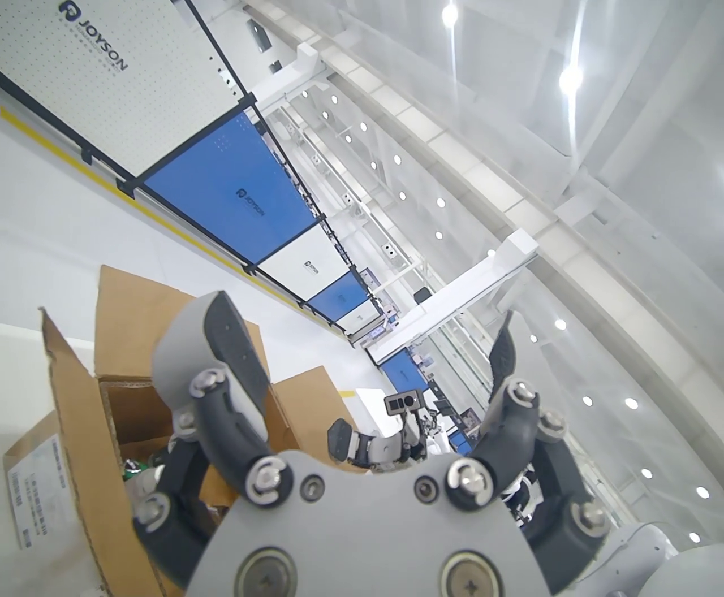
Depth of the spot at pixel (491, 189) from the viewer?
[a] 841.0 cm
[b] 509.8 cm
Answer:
[b]
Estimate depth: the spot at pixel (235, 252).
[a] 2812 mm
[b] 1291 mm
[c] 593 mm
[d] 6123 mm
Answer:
[a]
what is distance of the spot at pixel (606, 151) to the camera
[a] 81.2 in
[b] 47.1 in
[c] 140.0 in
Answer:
[c]
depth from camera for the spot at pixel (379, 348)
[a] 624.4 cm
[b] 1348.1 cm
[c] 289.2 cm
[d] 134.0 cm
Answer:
[a]
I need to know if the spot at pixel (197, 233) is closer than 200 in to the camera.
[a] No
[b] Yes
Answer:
[b]
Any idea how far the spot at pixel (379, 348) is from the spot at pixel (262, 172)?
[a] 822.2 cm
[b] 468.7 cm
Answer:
[b]
